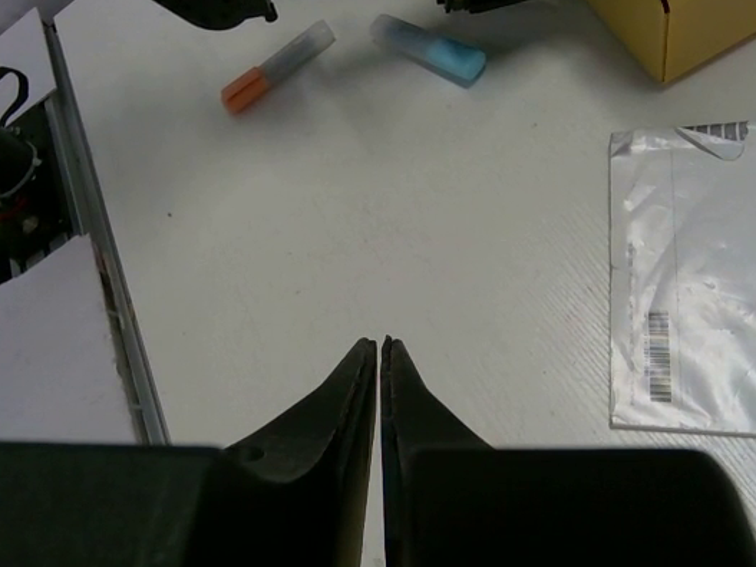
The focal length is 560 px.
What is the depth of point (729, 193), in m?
0.322
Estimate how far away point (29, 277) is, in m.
0.526
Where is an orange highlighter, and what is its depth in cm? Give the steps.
Position in the image: (312, 42)
Edge pixels: (224, 105), (330, 29)
Apparent span = sqrt((330 - 224)^2 + (105 - 29)^2) = 130 px
True span ≈ 11.7 cm
Distance from the camera = focal length * true span / apparent span = 560 * 11.7 / 130 = 50.4 cm
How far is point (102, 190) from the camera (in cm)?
54.5
